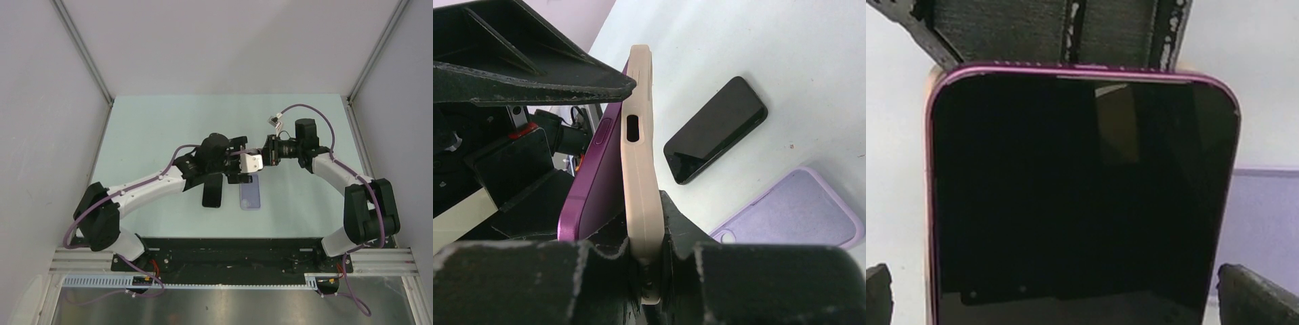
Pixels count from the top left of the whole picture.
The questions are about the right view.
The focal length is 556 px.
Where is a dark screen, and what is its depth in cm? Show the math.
Position in the image: (1079, 287)
Opposite edges: (927, 302), (1204, 302)
Size in pixels = 1204 - 927 = 277 px
True size ≈ 6.8 cm
Depth = focal length * true size / size in pixels = 556 * 6.8 / 277 = 13.6 cm
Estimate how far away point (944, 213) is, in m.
0.124
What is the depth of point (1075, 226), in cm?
12.7
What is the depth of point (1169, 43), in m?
0.124
